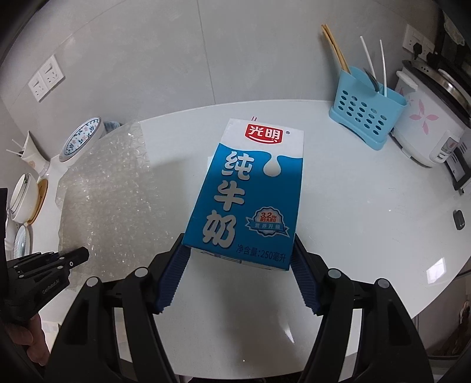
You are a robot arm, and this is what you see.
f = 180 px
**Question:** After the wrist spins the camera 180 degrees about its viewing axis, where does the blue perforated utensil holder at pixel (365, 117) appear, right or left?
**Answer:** Left

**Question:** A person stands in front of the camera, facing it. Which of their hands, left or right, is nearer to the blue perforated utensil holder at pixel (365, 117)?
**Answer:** Left

